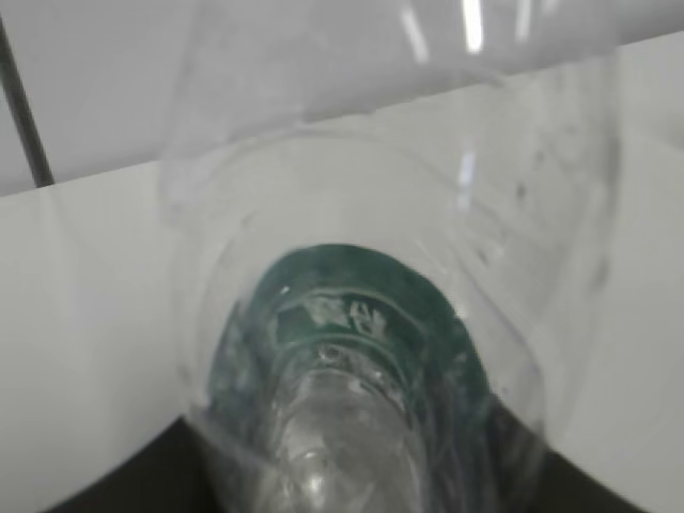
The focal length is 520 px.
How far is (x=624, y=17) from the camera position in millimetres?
512

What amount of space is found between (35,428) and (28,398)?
1.3 cm

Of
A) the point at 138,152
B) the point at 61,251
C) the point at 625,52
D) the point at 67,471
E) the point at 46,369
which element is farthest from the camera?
the point at 625,52

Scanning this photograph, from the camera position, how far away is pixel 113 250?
23.0 centimetres

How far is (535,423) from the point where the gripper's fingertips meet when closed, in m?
0.089

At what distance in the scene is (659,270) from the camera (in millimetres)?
241

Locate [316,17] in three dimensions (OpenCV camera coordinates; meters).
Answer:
(-0.015, -0.132, 0.314)

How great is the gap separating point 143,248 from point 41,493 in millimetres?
108

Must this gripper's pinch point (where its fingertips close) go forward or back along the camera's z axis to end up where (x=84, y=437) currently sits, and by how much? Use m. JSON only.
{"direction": "forward", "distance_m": 0.042}

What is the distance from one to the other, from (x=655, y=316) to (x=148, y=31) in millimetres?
266

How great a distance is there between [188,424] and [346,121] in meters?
0.287

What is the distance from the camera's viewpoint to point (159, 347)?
19.1 cm

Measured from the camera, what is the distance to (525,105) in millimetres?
398

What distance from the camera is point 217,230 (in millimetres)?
247

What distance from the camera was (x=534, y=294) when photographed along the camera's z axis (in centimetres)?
23.1

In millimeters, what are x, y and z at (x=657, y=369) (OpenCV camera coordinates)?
(117, 48, 196)

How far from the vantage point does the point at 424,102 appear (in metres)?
0.388

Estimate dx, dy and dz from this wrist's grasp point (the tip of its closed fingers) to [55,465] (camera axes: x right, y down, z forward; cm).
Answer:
(-8.7, 3.1, 3.5)

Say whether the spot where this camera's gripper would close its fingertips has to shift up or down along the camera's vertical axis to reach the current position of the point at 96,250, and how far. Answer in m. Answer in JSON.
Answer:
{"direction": "up", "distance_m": 0.030}

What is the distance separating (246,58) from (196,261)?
5.29 inches

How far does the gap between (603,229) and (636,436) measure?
126 mm

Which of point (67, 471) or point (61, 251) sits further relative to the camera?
point (61, 251)

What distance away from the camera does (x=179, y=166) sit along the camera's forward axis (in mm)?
288

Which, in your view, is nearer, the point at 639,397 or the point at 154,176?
the point at 639,397

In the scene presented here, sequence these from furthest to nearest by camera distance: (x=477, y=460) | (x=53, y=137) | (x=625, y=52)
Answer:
(x=625, y=52) > (x=53, y=137) > (x=477, y=460)

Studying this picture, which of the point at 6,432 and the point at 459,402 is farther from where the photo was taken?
the point at 6,432

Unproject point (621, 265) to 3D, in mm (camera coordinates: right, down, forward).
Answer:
(128, 12, 243)
